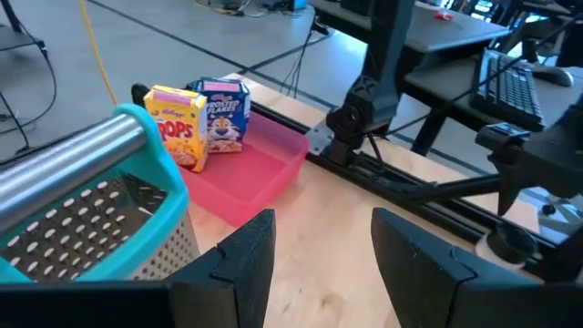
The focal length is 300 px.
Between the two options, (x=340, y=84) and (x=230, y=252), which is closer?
(x=230, y=252)

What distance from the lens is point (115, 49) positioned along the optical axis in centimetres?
268.2

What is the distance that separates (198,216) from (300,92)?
7.522ft

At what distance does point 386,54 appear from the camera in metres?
0.403

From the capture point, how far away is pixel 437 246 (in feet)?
0.241

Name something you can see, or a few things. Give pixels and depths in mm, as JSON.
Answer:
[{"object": "pink tray", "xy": [265, 173], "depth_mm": 511}]

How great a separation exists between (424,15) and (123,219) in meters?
1.143

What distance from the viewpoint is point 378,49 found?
0.406 m

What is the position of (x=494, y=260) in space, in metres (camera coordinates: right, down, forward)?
(0.237, 0.110, 0.345)

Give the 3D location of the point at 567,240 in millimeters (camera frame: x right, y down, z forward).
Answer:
(370, 98, 394)

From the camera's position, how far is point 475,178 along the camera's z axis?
419mm

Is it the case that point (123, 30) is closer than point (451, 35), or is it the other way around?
point (451, 35)

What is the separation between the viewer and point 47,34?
8.746ft

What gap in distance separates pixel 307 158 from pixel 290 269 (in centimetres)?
23.0

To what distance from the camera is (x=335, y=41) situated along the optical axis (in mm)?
3776

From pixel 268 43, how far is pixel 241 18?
2.978 ft

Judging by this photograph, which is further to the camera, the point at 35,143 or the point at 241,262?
the point at 35,143

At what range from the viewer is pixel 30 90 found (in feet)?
6.494
